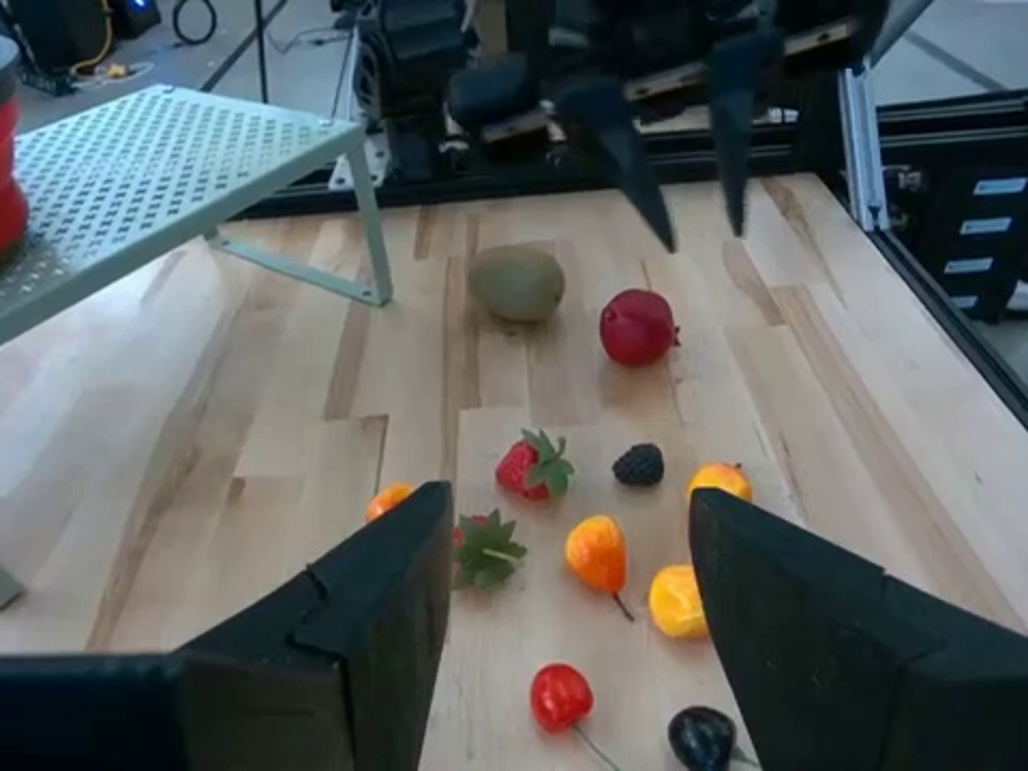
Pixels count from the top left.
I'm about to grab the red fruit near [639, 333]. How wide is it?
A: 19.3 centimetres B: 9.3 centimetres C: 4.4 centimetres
C
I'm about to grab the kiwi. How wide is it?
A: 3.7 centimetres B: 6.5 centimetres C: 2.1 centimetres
B
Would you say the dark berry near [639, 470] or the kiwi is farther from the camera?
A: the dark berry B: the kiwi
B
